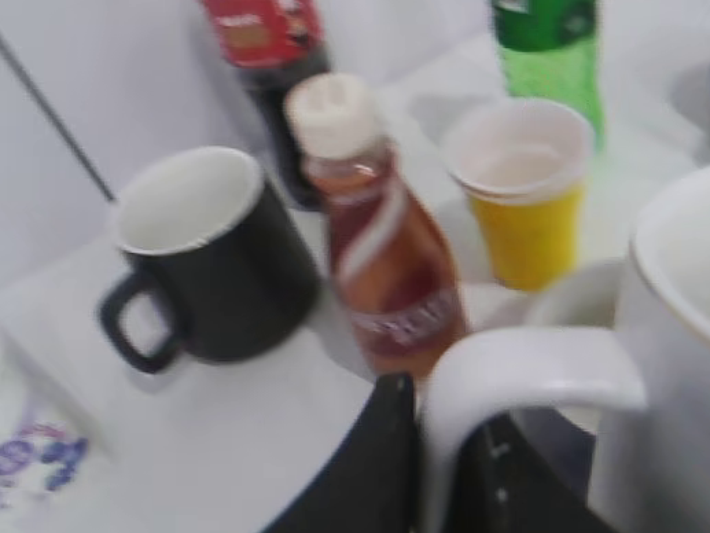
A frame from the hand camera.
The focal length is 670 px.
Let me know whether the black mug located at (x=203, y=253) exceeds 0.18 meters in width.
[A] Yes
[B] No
B
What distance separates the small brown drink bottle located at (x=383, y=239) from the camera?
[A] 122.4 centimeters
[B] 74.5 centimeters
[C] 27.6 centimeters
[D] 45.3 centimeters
C
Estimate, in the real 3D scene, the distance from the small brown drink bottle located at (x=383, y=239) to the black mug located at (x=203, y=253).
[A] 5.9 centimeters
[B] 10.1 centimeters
B
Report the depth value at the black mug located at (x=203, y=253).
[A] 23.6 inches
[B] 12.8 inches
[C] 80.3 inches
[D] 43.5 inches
B
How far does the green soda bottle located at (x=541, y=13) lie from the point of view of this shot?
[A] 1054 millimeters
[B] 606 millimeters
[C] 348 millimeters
C
